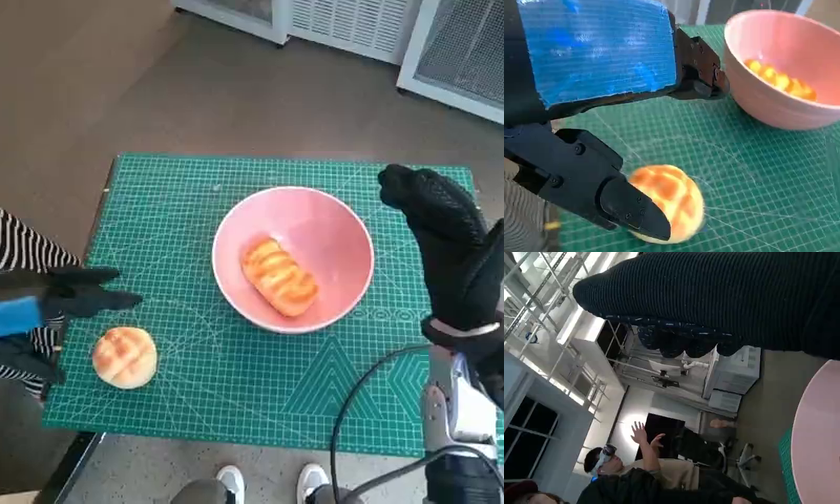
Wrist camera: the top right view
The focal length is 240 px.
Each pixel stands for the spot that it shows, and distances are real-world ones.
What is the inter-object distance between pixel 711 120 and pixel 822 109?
5.42 inches

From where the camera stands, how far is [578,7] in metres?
0.06

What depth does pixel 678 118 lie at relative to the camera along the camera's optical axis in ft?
1.09

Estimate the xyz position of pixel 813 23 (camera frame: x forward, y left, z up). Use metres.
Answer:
(0.345, -0.206, 0.150)

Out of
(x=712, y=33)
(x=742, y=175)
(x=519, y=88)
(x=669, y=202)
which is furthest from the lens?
(x=712, y=33)

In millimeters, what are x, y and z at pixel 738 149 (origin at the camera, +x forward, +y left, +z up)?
(312, -86, -31)

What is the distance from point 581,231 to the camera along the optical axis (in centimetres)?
23.2

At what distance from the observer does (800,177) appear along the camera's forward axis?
29.7cm

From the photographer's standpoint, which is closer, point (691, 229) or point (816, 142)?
point (691, 229)

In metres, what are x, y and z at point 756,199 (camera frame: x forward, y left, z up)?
(0.272, -0.096, -0.083)

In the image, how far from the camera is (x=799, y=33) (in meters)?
0.36

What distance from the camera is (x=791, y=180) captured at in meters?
0.29

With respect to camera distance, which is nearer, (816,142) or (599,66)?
(599,66)

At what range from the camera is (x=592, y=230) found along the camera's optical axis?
233 millimetres

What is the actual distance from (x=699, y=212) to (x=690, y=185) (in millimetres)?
24

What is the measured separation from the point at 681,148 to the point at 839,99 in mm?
225

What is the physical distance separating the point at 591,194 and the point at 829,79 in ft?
1.24

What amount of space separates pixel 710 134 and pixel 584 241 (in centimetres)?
19.0

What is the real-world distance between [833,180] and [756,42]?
222 millimetres

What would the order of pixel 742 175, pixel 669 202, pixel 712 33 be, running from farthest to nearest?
pixel 712 33 > pixel 742 175 > pixel 669 202

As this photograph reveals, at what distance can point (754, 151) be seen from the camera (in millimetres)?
313

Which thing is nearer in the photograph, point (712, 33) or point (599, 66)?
point (599, 66)

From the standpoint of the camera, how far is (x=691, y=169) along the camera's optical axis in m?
0.29
